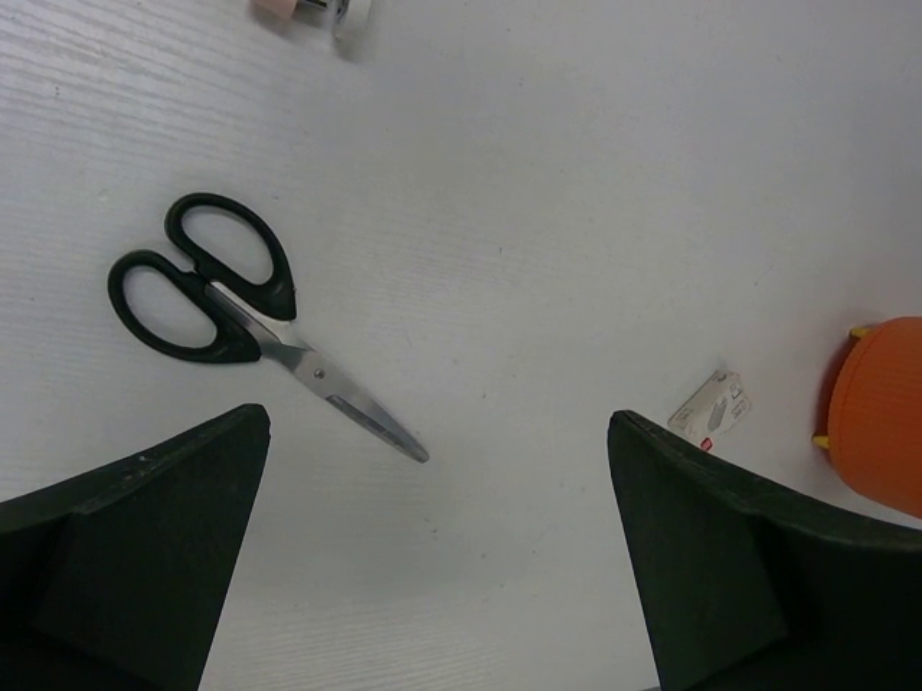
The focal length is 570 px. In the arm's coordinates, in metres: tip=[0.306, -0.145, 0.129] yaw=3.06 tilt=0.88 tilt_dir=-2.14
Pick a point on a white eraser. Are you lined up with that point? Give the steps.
White eraser: at (718, 406)
Where the gripper would land if lowered vertically: (319, 364)
Gap right in the picture ≈ 0.245 m
Gap up in the picture ≈ -0.043 m
Picture right, in the arm's axes = (cos(yaw), sin(yaw)) = (cos(3.06), sin(3.06)) = (-0.997, 0.082)
Picture up, in the arm's axes = (-sin(yaw), cos(yaw)) = (-0.082, -0.997)
Move = gap right × picture right + gap up × picture up = 0.245 × (-0.997, 0.082) + (-0.043) × (-0.082, -0.997) = (-0.241, 0.063) m
Target = tip + move = (0.306, -0.145) + (-0.241, 0.063) = (0.065, -0.082) m
Distance to move = √((-0.241)² + 0.063²) = 0.249 m
Lined up (within 0.02 m)? 0.249 ≥ 0.02, so no
